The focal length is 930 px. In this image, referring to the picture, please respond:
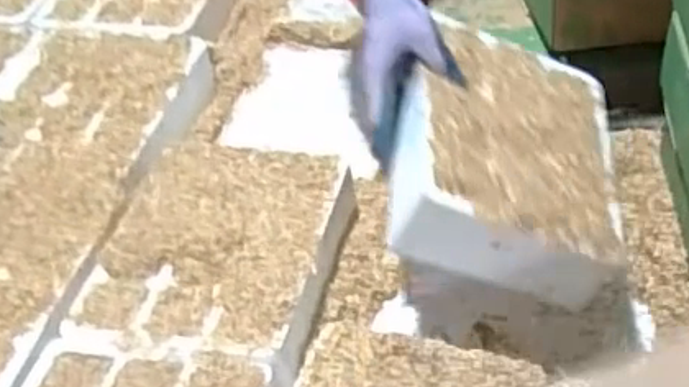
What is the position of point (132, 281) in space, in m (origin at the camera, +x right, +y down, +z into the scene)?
(-0.173, 0.074, 0.820)

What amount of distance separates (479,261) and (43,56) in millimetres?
581

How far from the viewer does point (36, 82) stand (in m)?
1.04

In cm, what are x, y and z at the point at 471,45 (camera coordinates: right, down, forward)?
(11.5, -13.3, 84.0)

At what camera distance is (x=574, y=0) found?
90.6cm

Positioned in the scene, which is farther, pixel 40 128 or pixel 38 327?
pixel 40 128

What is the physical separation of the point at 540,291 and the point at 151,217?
35.1 centimetres

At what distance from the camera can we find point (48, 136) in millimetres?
979

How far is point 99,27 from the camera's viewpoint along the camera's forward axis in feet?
3.62

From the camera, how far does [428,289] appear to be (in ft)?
2.82

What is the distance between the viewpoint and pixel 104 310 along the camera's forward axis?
80.4cm

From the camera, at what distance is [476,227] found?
0.71m

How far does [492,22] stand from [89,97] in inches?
16.90

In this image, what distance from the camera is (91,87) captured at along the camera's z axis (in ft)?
3.36

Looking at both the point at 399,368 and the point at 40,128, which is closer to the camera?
the point at 399,368

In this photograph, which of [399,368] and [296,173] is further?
[296,173]

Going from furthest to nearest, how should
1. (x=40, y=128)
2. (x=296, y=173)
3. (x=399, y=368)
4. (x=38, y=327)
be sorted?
(x=40, y=128)
(x=296, y=173)
(x=38, y=327)
(x=399, y=368)

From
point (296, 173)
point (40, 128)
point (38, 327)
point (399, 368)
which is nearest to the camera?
point (399, 368)

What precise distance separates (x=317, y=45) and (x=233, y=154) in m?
0.28

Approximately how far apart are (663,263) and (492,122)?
0.21 metres

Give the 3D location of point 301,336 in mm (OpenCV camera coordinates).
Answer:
(-34, 119, 785)

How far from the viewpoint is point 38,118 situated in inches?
39.44
